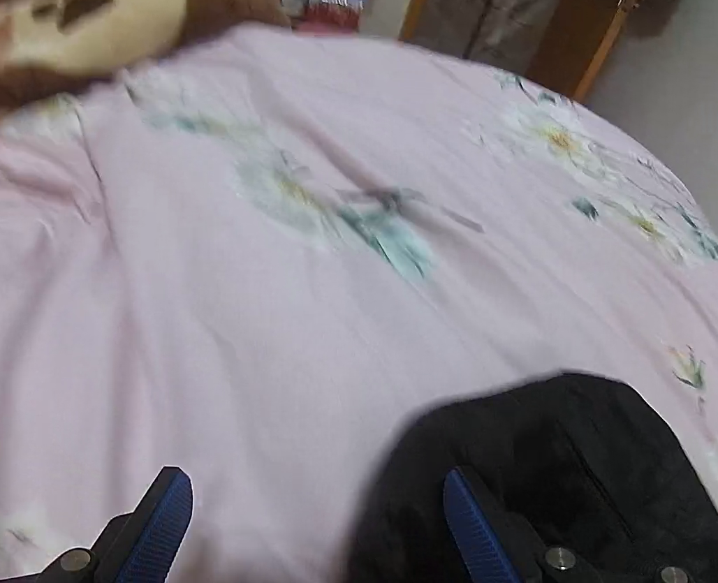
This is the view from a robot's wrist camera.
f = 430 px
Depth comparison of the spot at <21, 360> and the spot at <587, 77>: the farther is the spot at <587, 77>.
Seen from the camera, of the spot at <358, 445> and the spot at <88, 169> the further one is the spot at <88, 169>.
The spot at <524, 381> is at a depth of 10.2 in.
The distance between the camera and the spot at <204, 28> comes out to 19.3 in.
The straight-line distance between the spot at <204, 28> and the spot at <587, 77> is 62.6 in.
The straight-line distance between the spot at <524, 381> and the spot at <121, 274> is 10.2 in.
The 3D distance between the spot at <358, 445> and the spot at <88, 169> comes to 11.7 in.
